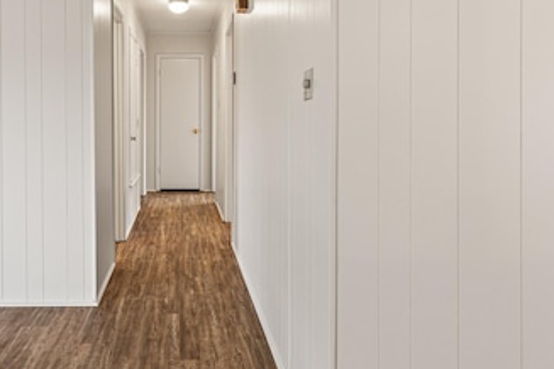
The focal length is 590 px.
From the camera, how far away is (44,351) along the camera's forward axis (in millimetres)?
2785

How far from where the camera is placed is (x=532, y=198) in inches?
72.7

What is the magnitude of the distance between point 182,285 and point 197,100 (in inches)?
182

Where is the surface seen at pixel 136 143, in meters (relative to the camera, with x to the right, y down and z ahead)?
(-1.57, -0.46, 6.43)

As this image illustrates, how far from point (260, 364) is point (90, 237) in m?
1.28

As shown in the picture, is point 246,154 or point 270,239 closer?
point 270,239

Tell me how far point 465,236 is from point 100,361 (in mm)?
1729

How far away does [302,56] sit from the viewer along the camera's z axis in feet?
7.02

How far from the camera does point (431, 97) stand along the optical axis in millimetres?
1766

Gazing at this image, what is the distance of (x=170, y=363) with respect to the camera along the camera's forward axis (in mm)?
2718

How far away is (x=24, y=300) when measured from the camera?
338 centimetres

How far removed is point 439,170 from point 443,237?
0.20 metres

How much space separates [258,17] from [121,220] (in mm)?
2355

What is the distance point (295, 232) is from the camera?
92.4 inches

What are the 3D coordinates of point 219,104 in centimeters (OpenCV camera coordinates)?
(-68, -95, 689)

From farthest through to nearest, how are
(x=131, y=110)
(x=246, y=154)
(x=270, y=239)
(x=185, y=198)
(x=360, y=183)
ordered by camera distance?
1. (x=185, y=198)
2. (x=131, y=110)
3. (x=246, y=154)
4. (x=270, y=239)
5. (x=360, y=183)

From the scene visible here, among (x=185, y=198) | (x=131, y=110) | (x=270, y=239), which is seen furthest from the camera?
(x=185, y=198)

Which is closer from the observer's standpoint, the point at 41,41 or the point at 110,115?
the point at 41,41

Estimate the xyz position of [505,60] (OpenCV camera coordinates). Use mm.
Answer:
(653, -366, 1785)

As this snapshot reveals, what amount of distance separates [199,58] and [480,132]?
6.61 metres

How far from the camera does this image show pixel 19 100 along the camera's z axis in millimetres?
3231

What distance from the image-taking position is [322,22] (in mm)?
1805

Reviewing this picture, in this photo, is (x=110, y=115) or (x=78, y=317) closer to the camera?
(x=78, y=317)
